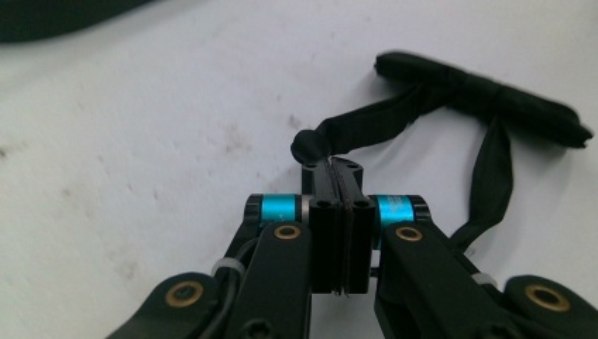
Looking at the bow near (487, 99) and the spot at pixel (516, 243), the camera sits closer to the spot at pixel (516, 243).
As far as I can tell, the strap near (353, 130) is fourteen centimetres from the camera.
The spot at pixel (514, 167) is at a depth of thirteen centimetres.
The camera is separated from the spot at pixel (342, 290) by eight centimetres.
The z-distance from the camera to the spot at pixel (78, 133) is sixteen centimetres.
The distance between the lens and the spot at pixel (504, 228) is twelve centimetres.
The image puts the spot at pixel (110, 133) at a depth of sixteen centimetres.
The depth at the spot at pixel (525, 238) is twelve centimetres.
